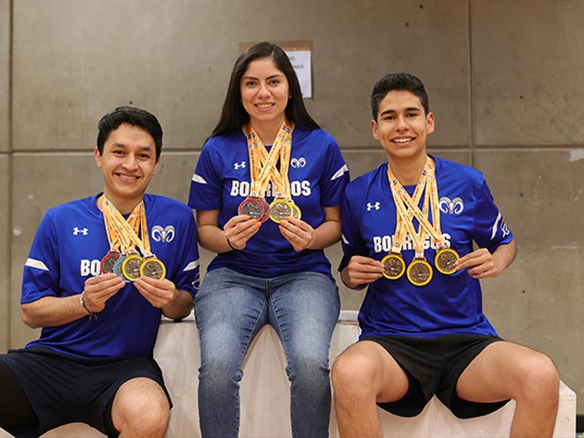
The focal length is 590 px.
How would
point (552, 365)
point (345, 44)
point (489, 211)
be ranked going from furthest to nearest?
point (345, 44)
point (489, 211)
point (552, 365)

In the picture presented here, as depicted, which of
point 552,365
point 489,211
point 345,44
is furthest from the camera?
point 345,44

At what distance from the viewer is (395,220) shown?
2.57 m

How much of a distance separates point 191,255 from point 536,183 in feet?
8.16

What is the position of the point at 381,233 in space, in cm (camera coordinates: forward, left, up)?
(257, -38, -6)

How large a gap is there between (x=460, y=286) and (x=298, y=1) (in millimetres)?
2292

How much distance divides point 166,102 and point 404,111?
1.93 meters

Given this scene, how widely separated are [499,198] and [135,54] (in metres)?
2.62

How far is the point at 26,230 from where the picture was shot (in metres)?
4.01

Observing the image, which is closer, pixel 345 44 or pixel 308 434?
pixel 308 434

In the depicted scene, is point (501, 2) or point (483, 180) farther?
point (501, 2)

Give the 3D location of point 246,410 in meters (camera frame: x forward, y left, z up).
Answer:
(2.61, 0.20, -0.85)

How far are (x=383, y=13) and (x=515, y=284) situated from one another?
1990 mm

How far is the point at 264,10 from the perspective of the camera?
12.9ft

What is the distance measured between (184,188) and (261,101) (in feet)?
4.88

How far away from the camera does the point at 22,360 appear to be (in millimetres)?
2334

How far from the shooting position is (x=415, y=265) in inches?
98.7

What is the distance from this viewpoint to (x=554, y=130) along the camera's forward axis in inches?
156

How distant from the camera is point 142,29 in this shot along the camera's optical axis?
3947mm

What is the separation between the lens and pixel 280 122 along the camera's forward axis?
2.80 metres

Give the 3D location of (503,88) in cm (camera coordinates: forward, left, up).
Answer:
(394, -139, 86)

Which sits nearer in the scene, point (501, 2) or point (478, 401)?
point (478, 401)

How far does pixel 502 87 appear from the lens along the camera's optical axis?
12.9 ft
